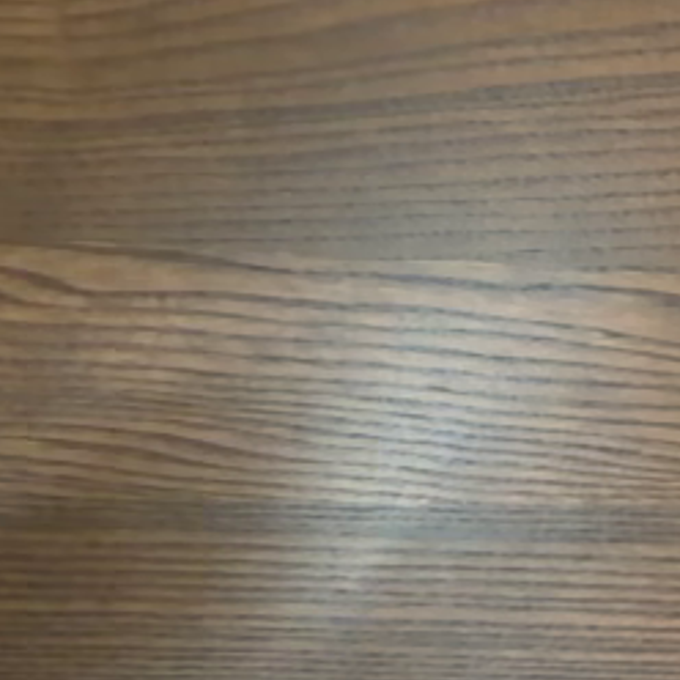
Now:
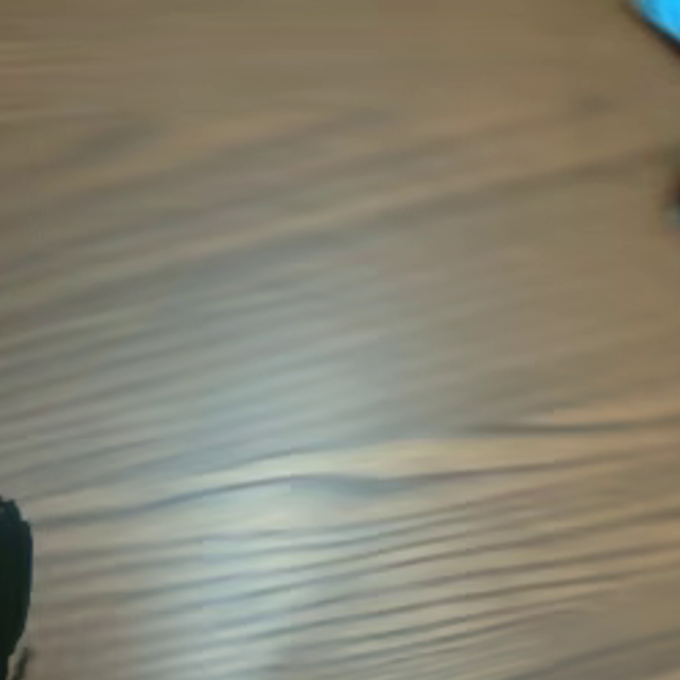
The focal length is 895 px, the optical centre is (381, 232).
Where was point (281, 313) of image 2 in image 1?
[655, 143]
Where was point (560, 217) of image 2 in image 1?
out of view
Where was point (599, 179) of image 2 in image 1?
out of view
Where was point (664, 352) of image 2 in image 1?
out of view
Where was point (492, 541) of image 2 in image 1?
out of view
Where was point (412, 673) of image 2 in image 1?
out of view
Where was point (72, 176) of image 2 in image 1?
out of view
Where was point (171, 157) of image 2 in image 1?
out of view
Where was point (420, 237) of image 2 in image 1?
out of view
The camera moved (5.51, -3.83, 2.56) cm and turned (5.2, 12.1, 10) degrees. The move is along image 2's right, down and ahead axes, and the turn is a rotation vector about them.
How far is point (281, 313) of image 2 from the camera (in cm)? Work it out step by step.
In image 1: (655, 143)
Lens distortion: small
With the camera's turn undone = (655, 143) rotated by (-5.2, -12.1, -10) degrees = (446, 198)
Shift in x = 446 - 281 = 165 px
Pixels from centre = 446 - 381 = 65 px
Depth = (focal length · move right - pixels from centre · move ahead) / shift = (895 · 5.51 - 65 · 2.56) / 165 = (4931.45 - 166.4) / 165 = 4765.05 / 165 = 28.9 cm
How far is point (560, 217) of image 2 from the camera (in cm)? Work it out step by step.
In image 1: out of view, so can't triangulate
Estimated depth ≈ 33.0 cm
